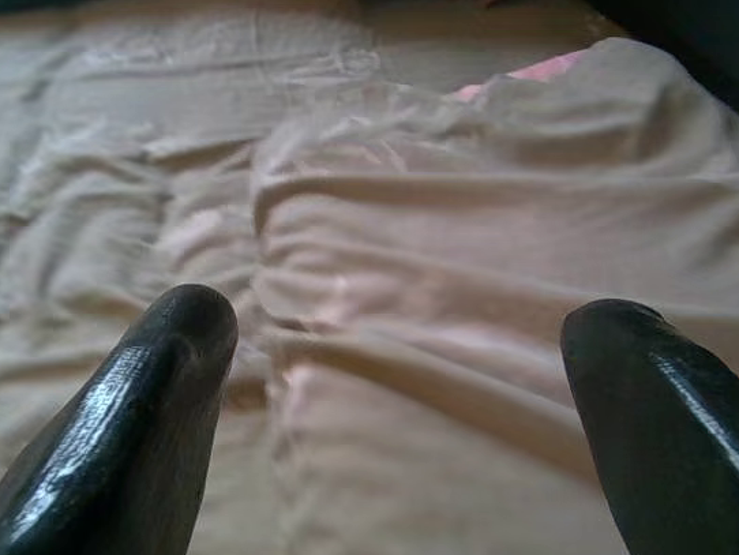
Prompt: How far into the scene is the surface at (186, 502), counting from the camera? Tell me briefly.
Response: About 7.8 cm.

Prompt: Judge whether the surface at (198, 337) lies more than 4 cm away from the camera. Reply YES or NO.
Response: YES

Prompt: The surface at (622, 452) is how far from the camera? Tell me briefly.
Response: Close to 8.3 cm.

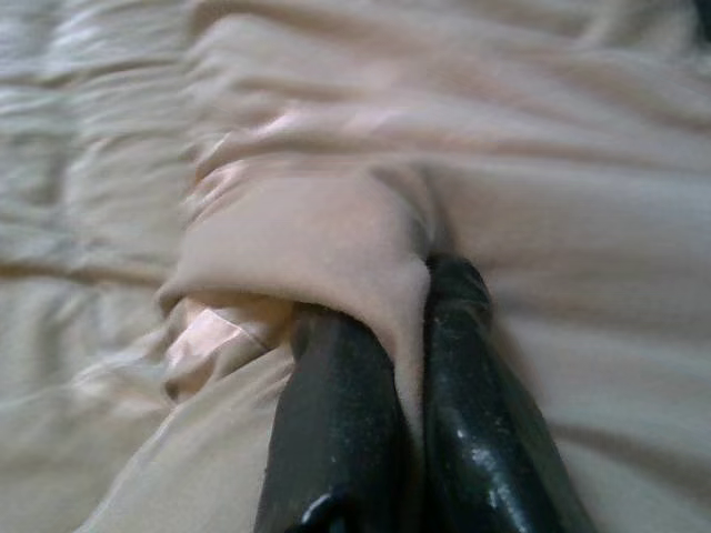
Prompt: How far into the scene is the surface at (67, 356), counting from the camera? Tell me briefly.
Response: About 29.3 cm.

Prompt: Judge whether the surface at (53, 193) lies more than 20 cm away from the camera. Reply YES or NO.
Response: YES

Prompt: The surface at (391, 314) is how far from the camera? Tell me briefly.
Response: Close to 6.6 cm.

